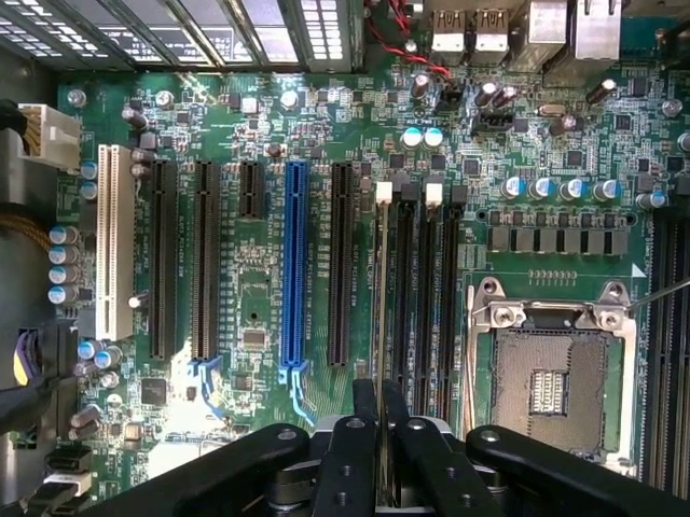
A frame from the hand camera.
Q1. From the camera, how far is the green motherboard near (260, 292)? Give it in m. Digits only.
A1. 0.197

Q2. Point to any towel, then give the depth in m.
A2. No towel in this image

Q3. How far does the processor socket near (549, 377) lie from the point of view of this shot? Give it in m. Digits only.
A3. 0.190

Q4. Based on this photo, what's the distance between the spot at pixel (340, 60) and the white latch near (383, 194)? Give it in m. Digits only.
A4. 0.061

